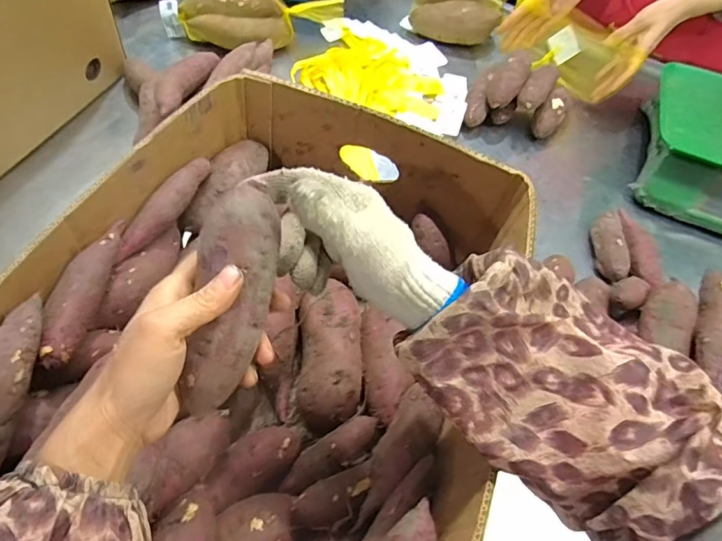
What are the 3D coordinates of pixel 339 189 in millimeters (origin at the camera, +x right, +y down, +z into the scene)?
(-15, -54, 328)

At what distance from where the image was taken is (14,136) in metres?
0.659

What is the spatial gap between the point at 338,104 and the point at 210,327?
1.110ft

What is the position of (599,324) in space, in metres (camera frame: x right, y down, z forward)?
(0.174, 0.040, 0.373)

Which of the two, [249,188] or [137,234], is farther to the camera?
[137,234]

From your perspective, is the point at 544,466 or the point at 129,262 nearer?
the point at 544,466

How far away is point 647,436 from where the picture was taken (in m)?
0.311

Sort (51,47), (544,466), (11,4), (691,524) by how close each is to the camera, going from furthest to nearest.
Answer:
1. (51,47)
2. (11,4)
3. (544,466)
4. (691,524)

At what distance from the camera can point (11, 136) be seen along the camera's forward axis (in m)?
0.654

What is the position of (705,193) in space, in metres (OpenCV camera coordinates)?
(0.520, -0.117, 0.784)

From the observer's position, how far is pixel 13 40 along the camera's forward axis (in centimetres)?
58.8

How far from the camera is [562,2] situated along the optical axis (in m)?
0.862

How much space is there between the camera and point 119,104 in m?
0.779

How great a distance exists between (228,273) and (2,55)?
0.558m

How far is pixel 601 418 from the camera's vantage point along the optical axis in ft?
1.025

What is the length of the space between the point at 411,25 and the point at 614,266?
587 millimetres

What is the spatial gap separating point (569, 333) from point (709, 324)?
357 millimetres

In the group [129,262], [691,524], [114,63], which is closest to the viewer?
[691,524]

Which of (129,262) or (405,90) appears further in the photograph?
(405,90)

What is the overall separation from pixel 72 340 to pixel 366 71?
2.292 feet

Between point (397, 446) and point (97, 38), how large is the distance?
0.712m

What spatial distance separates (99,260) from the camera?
0.413 m

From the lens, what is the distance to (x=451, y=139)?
0.840 m
